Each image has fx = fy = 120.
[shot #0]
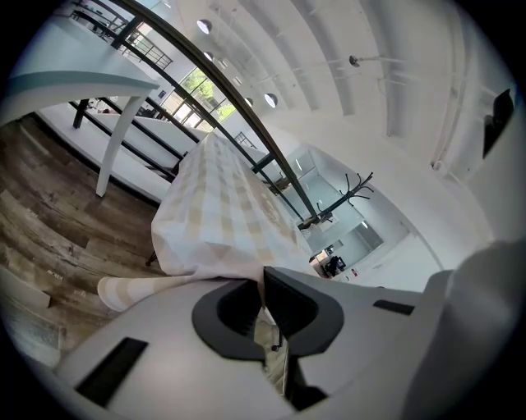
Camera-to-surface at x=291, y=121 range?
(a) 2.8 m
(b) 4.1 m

b

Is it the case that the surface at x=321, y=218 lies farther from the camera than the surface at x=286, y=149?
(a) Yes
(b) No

b

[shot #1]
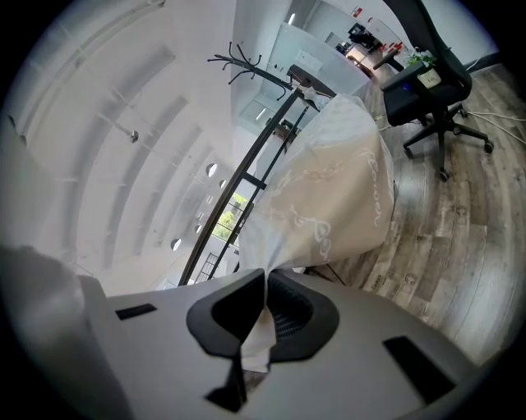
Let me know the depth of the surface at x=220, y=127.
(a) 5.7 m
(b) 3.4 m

b

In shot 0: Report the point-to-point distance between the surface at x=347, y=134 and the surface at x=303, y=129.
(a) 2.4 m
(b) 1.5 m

b

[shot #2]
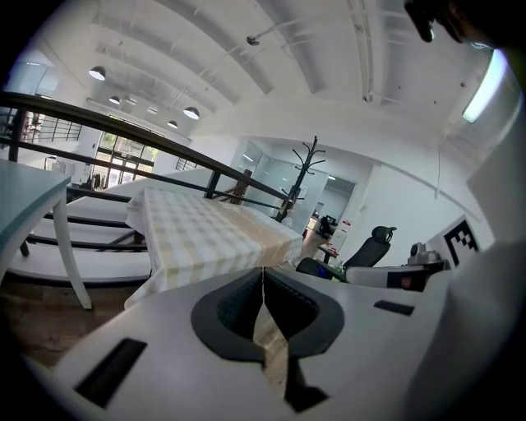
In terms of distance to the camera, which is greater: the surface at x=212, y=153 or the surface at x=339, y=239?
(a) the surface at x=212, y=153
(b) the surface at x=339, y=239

a

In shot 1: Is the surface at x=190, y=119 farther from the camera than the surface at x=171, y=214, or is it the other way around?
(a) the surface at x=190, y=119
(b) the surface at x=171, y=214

b

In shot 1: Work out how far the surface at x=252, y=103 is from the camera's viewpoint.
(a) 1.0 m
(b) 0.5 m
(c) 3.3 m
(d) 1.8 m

c

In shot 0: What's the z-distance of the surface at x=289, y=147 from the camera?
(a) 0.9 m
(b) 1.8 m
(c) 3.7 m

c

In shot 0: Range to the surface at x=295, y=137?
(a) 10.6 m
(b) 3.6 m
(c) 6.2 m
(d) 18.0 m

b

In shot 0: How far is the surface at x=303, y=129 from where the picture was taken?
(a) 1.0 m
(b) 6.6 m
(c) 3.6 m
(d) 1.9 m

c

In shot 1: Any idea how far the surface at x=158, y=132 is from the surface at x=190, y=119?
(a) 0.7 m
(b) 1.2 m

b

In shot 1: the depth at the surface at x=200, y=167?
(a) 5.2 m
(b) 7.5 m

a

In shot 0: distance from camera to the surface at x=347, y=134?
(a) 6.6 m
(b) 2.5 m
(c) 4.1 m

b

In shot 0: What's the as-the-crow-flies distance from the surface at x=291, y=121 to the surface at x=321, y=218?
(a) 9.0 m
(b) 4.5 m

b

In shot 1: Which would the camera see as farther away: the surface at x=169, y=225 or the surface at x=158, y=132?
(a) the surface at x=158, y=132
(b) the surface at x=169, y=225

b

